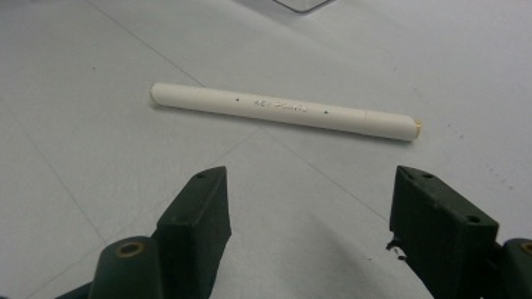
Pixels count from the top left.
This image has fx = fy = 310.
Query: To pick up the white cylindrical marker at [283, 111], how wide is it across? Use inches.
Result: 0.5
